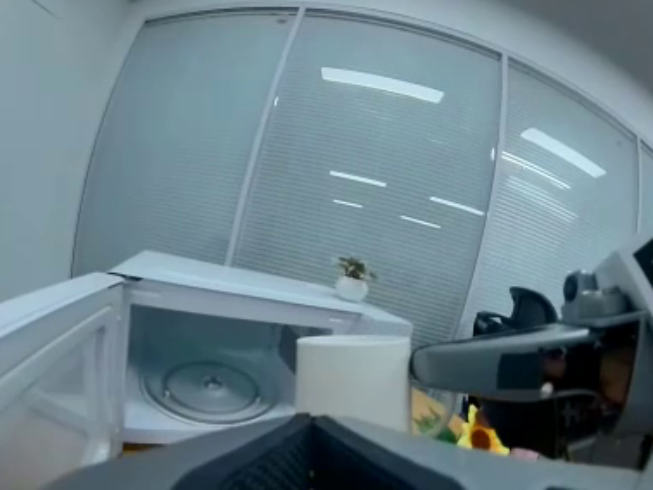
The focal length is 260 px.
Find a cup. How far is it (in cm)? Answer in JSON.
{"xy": [351, 376], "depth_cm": 14.7}
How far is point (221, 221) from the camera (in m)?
1.150
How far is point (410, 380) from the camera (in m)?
0.158
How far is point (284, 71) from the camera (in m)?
1.066
